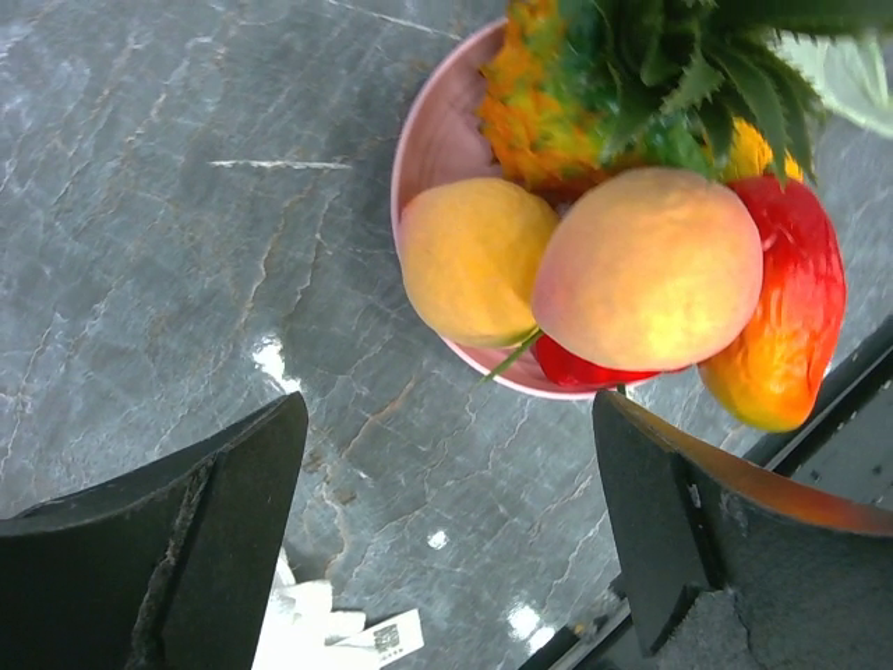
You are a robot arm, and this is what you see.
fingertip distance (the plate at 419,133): 16.7 centimetres
